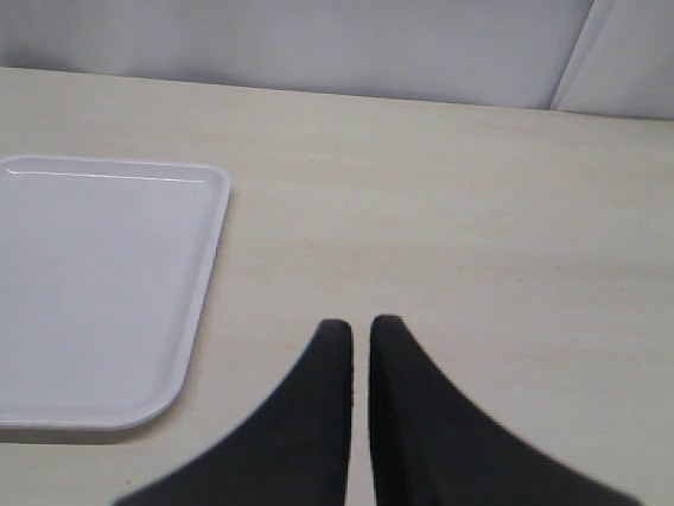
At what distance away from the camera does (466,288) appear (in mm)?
426

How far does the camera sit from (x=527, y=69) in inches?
26.39

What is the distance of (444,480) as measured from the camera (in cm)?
6.1

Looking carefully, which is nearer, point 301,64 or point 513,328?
point 513,328

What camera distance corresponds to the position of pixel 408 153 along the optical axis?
0.584 metres

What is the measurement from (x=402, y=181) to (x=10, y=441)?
1.190 feet

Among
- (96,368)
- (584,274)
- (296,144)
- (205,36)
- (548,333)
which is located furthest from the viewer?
(205,36)

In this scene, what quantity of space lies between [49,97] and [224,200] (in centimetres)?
29.2

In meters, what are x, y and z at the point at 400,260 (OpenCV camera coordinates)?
(0.048, 0.006, 0.444)

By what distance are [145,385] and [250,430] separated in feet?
0.943

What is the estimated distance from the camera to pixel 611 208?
1.728 feet

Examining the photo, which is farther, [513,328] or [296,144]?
[296,144]

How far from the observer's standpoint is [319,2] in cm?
62.8

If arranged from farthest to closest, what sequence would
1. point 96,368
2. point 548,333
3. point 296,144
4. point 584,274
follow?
1. point 296,144
2. point 584,274
3. point 548,333
4. point 96,368

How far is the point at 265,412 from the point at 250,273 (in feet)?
1.132

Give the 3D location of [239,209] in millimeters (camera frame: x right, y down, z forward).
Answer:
(-81, -36, 482)

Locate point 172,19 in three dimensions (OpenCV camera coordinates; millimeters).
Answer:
(-184, -261, 647)

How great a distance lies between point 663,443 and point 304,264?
0.250 metres

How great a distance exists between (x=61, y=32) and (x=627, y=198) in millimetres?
629

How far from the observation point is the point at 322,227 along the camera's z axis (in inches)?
18.56

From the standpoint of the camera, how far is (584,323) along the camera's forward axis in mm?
406

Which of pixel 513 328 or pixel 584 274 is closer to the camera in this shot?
pixel 513 328

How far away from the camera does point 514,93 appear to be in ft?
2.264
